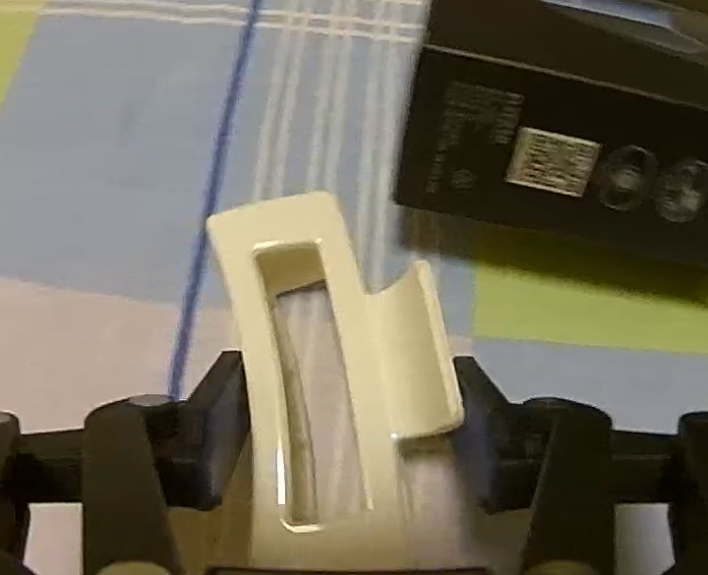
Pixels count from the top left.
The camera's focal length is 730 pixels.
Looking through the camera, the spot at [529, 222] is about 16.9 cm away.
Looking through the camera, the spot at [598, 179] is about 15.6 cm away.
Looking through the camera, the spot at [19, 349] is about 17.9 cm away.
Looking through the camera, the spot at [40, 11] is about 22.4 cm away.
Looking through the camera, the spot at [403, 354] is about 14.9 cm away.
